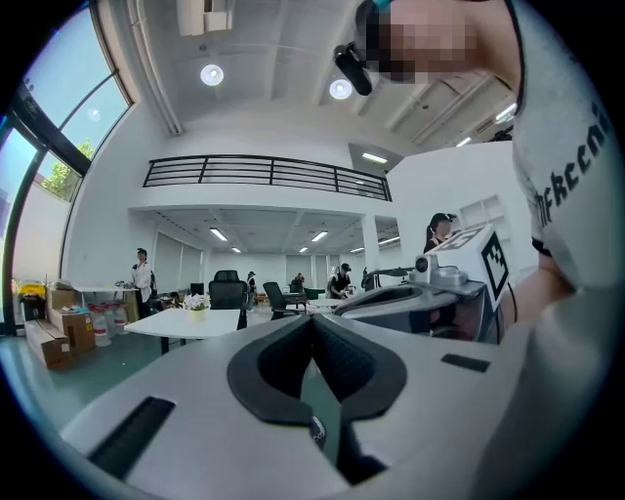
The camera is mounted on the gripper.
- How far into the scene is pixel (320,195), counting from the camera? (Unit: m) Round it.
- 3.0 metres
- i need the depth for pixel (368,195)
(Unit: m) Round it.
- 3.8 metres
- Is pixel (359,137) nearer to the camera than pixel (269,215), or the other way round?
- Pixel (269,215)
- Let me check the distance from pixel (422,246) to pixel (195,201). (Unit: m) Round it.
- 4.6 metres
